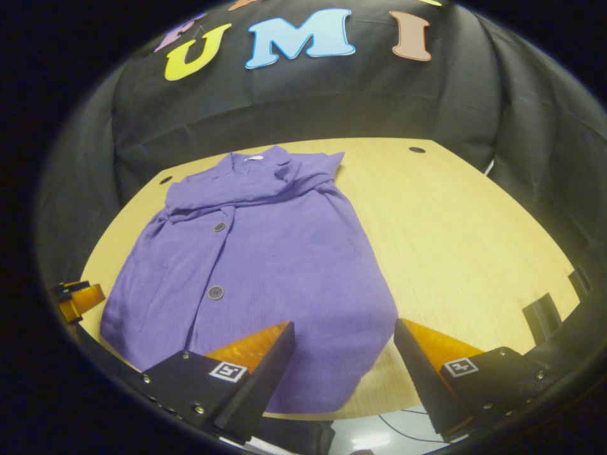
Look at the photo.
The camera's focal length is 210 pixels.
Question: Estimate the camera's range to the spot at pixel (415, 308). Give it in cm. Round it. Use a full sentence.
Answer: The camera sees the spot at pixel (415, 308) at a depth of 17 centimetres.

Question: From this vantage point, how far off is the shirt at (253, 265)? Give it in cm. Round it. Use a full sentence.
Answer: Looking through the camera, the shirt at (253, 265) is about 25 centimetres away.

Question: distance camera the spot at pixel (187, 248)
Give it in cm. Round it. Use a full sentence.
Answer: In this image, the depth of the spot at pixel (187, 248) is roughly 29 centimetres.

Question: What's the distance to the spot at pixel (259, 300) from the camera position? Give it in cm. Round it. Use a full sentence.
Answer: The depth of the spot at pixel (259, 300) is 21 centimetres.

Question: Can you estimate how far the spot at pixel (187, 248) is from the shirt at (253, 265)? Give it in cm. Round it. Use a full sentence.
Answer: From the shirt at (253, 265) to the spot at pixel (187, 248) it is 14 centimetres.

